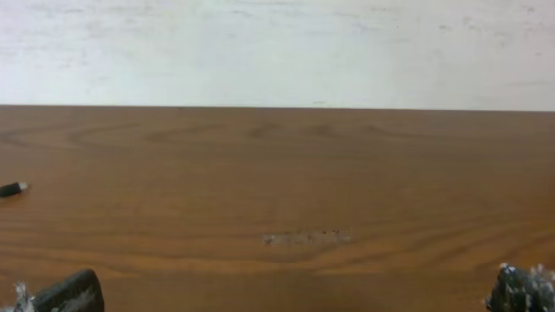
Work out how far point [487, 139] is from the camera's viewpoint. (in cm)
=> 52.0 cm
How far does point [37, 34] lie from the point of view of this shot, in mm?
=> 555 mm
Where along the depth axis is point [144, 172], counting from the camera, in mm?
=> 444 mm
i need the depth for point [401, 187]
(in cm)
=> 42.3 cm
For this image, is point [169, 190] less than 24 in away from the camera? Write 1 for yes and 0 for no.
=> 1
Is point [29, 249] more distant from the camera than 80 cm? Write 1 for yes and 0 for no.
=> 0
